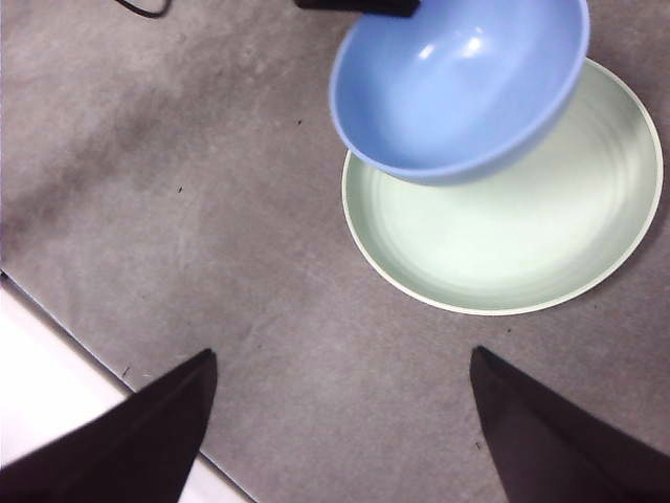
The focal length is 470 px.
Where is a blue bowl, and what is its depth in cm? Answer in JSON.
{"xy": [445, 93], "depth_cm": 27.4}
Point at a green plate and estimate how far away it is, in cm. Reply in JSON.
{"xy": [515, 241], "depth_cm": 31.5}
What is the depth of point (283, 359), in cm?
33.6
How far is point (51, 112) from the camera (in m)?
0.51
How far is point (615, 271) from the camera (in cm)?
29.1
